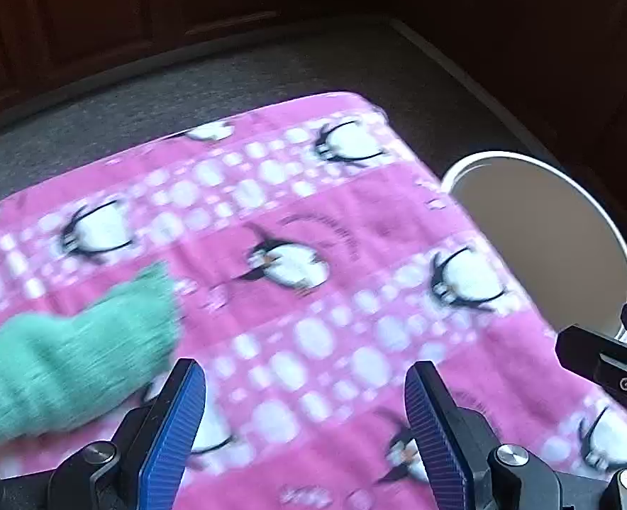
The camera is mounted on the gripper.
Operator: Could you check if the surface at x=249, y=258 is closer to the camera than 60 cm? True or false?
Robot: true
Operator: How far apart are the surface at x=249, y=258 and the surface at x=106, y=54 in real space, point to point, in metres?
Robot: 1.080 m
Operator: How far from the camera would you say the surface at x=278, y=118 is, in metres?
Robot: 0.336 m
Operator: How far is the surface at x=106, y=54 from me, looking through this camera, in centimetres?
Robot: 102.3 cm
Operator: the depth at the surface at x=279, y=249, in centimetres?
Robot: 27.1 cm
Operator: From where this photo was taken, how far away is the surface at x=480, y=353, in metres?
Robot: 0.244 m
